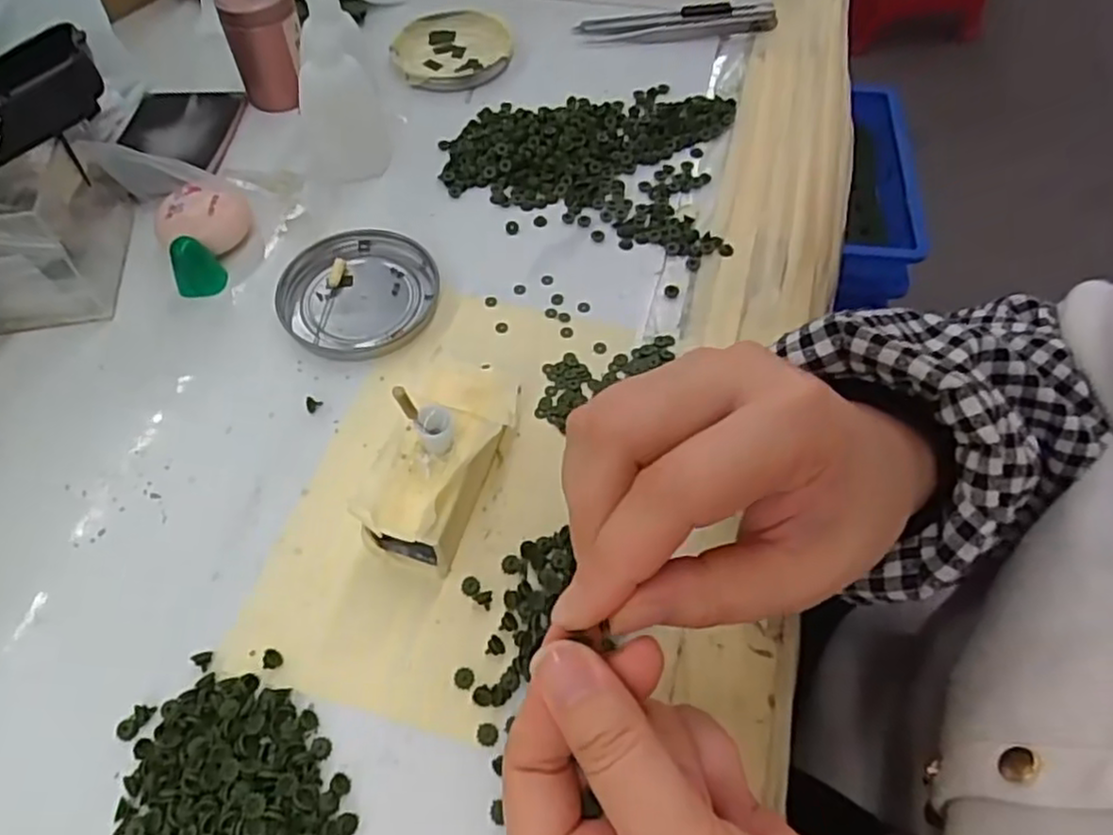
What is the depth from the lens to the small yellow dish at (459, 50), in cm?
47.6
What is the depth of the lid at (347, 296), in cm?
35.6
